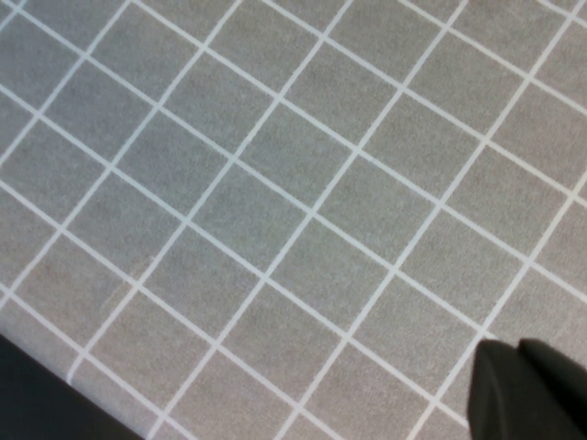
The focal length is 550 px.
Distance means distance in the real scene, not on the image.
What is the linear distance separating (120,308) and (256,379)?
7.5cm

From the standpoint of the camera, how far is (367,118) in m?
0.286

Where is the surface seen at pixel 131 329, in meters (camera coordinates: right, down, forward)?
(-0.078, 0.047, 0.272)

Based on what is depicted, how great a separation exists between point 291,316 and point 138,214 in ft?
0.305

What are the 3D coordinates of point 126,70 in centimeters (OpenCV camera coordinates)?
(-8.8, -8.6, 29.5)

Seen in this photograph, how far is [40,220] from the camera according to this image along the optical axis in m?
0.284

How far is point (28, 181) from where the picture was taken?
0.288 m

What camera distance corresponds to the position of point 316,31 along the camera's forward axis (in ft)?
0.966

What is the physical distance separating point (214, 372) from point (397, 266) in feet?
0.336

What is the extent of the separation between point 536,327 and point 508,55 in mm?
138

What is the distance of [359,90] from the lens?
0.289 meters

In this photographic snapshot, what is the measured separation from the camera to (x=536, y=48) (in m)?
0.288

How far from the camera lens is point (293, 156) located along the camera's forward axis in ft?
0.932

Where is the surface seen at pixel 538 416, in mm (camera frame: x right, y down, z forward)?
(38, 28, 86)

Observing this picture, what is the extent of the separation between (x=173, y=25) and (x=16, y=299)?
162mm

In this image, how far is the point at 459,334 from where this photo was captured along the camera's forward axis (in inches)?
10.45

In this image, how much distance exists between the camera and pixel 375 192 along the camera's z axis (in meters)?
0.279

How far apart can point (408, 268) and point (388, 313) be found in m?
0.025
